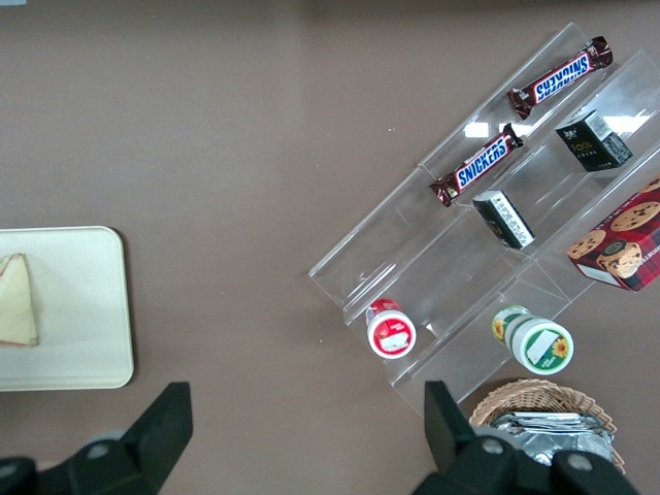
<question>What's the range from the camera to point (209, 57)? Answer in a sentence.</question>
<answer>Measured from the camera, point (209, 57) is 58.4 cm away.</answer>
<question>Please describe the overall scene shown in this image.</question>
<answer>A smooth brownish-grey surface holds a clear tiered stand displaying packaged goods, with a light-coloured plate of food on the opposite side. A woven basket containing a foil-like silver package sits near the bottom right. Dark gripper parts are visible along the lower edge of the view.</answer>
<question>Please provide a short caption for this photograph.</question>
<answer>Assorted snacks and containers on a tabletop</answer>
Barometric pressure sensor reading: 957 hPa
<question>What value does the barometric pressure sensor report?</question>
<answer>957 hPa</answer>
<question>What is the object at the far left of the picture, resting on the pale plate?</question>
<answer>A wedge-shaped sandwich</answer>
